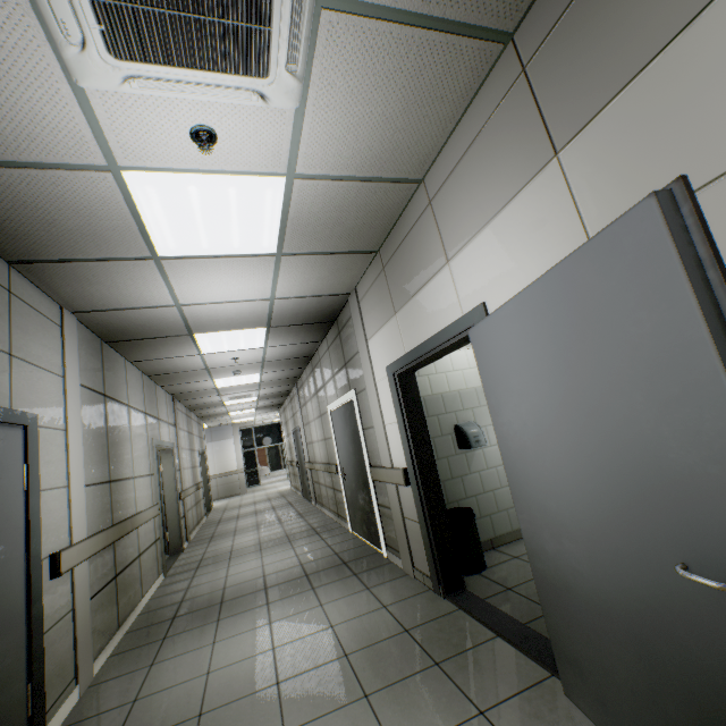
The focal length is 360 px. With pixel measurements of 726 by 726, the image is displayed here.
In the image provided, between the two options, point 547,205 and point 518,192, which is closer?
point 547,205

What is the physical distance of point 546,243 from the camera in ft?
5.82

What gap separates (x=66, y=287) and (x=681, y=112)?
4136mm

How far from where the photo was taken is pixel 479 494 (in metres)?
4.30

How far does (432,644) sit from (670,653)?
1.81 metres

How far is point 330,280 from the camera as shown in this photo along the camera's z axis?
4.08 meters

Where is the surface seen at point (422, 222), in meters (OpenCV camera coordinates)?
(0.46, -1.09, 2.82)

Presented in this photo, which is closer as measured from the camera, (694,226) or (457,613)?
(694,226)

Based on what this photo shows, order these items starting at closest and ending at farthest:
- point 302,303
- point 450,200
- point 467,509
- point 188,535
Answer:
point 450,200
point 467,509
point 302,303
point 188,535

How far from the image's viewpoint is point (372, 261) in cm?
386

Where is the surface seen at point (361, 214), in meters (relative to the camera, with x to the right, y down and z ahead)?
(-0.01, -1.22, 2.98)

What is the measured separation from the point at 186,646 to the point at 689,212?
4.58 meters

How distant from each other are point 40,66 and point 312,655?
151 inches

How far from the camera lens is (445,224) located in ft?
8.34

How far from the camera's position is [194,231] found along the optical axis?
2.77 meters

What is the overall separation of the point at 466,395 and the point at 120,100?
4.12 meters

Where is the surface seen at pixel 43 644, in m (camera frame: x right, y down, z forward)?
(-2.18, 1.92, 2.48)

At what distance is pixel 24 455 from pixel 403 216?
3392mm

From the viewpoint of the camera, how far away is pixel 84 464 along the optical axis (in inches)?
139

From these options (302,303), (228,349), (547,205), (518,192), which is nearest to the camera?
(547,205)

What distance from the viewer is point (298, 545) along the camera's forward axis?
6.04 m

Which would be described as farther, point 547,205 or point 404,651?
point 404,651

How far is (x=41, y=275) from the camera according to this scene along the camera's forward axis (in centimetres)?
291
